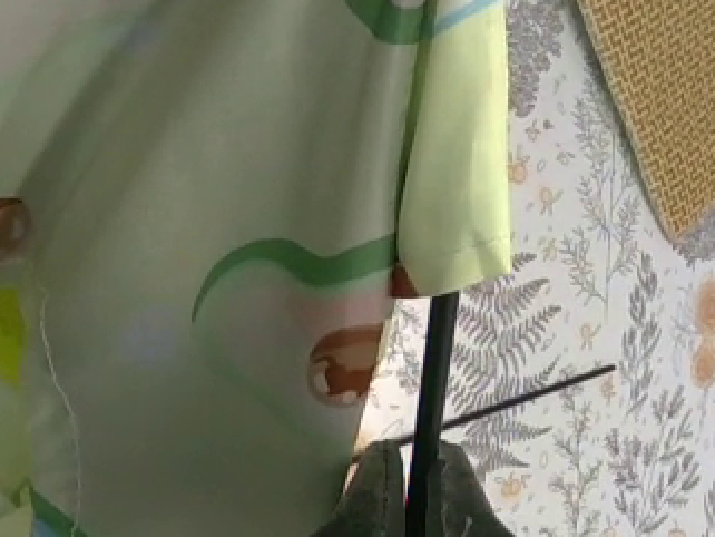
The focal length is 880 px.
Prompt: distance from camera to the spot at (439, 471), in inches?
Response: It's roughly 4.7 in from the lens.

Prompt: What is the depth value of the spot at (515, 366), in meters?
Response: Maybe 0.500 m.

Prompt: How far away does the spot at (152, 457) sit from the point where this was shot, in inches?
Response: Depth: 5.7 in.

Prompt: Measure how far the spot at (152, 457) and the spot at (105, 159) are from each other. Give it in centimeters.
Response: Straight line: 4.8 cm.

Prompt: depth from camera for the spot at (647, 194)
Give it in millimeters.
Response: Somewhere near 560 mm.

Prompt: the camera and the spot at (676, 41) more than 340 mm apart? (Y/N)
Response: Y

